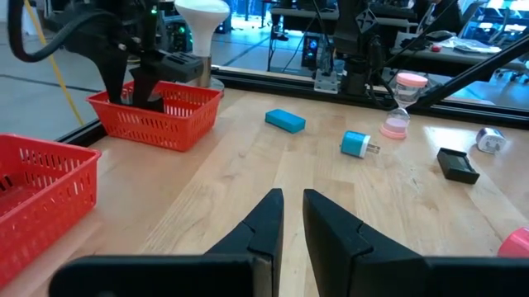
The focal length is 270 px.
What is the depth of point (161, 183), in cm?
29.8
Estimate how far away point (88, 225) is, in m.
0.24
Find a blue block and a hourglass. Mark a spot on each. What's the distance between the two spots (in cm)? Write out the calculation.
Blue block: pixel (282, 119), depth ≈ 43.4 cm
Hourglass: pixel (412, 82), depth ≈ 39.5 cm
Difference across the image ≈ 19.7 cm
Depth difference = 43.4 - 39.5 = 3.9 cm
Total distance = sqrt(difference across the image^2 + depth difference^2) = sqrt(19.7^2 + 3.9^2) = 20.1 cm
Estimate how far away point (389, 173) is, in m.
0.35
